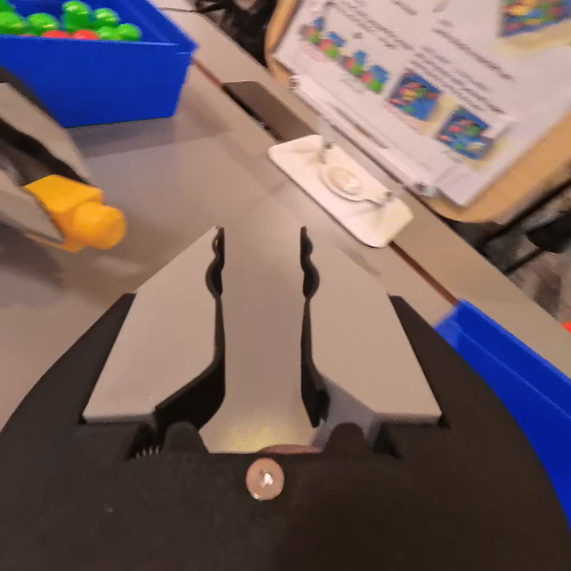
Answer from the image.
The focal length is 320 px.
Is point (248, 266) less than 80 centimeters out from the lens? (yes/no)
Yes
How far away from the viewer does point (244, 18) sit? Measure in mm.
2425 millimeters
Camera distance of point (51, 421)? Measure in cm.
6.0 centimeters
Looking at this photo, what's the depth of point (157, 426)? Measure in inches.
2.5 inches
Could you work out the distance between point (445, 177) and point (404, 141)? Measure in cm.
5.8 centimeters
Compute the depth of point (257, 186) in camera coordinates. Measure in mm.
427 millimeters
